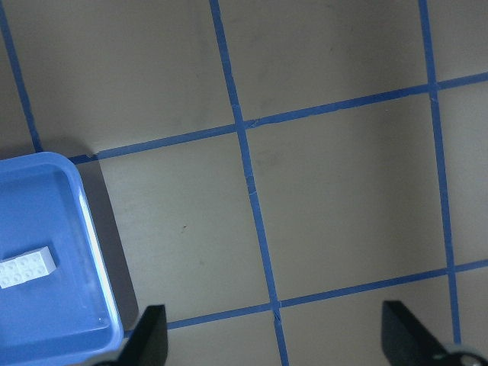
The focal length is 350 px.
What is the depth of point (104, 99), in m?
0.420
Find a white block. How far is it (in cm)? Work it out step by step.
Position in the image: (33, 264)
Edge pixels: (21, 254), (29, 280)
Apparent size = √((29 − 21)² + (280 − 254)²) = 27 px
Actual size ≈ 3.3 cm
Distance = focal length × actual size / apparent size = 350 × 3.3 / 27 = 42.8 cm
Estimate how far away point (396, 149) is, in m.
0.439
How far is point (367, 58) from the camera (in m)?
0.419
